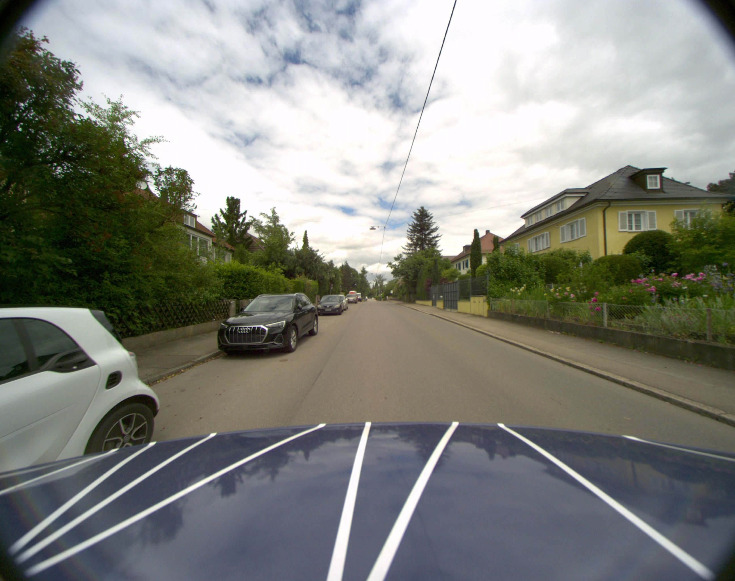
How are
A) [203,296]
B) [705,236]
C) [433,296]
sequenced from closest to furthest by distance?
[203,296], [705,236], [433,296]

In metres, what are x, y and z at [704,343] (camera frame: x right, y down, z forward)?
(6.24, 0.92, 4.80)

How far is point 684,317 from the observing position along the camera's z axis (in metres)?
5.10

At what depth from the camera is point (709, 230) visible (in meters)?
11.2

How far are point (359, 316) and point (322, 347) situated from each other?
9.67 metres

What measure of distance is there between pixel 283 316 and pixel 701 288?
34.2ft

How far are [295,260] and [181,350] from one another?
72.4 ft

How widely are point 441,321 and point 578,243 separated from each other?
14253 mm

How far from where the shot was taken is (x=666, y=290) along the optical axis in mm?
6676

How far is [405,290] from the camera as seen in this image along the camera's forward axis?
43.7 m

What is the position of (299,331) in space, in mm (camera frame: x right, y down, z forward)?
(-2045, 1121, 7586)

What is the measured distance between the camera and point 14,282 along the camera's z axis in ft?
13.2

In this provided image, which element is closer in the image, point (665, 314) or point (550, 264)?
point (665, 314)

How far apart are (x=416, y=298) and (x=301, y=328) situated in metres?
27.0

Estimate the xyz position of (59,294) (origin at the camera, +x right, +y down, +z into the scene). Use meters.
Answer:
(-6.38, 0.02, 5.33)

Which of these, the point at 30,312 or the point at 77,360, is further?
the point at 30,312

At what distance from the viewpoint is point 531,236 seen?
25.1 meters

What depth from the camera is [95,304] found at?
561cm

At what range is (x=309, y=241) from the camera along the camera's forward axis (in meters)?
46.8

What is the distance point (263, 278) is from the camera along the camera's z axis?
554 inches

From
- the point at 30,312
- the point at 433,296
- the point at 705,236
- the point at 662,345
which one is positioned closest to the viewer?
the point at 30,312

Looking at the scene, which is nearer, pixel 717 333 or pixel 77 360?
pixel 77 360

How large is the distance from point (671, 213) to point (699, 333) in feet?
65.6
